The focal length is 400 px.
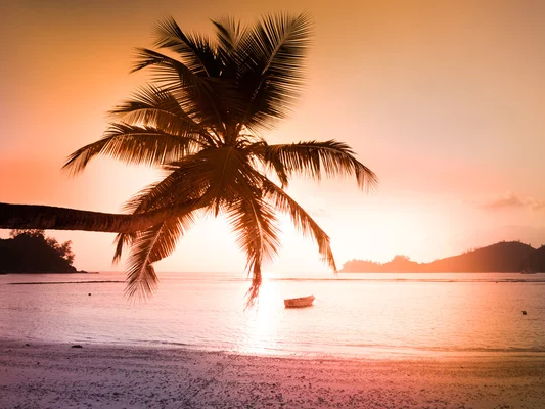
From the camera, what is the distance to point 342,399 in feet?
25.4

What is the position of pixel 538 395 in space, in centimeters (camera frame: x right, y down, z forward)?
(564, 404, 822)

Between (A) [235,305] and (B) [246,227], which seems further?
(A) [235,305]

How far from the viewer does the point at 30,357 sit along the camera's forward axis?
1191cm

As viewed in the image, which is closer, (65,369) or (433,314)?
(65,369)

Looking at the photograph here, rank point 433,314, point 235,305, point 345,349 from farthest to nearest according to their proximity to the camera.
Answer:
point 235,305
point 433,314
point 345,349

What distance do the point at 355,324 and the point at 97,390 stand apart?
20.0 meters

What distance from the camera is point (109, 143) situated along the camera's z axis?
8173mm

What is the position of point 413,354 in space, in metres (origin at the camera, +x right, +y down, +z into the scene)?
(5.31, 5.63, 14.72)

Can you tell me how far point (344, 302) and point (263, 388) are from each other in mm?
40658

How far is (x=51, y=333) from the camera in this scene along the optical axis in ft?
64.8

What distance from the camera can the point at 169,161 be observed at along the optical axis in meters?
9.07

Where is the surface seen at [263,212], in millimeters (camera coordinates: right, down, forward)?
(-197, 164, 8557)

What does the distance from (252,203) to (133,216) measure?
2.25 m

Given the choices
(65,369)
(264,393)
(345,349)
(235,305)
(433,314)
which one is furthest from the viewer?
(235,305)

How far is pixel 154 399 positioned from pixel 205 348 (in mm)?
8367

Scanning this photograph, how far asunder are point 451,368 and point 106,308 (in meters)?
32.5

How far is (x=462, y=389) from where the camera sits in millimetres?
8621

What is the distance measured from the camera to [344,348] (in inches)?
647

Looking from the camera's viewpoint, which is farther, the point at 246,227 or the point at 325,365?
the point at 325,365

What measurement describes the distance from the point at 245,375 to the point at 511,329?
20.1 m

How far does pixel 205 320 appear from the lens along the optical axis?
27.9 metres

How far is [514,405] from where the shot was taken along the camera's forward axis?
24.5 feet
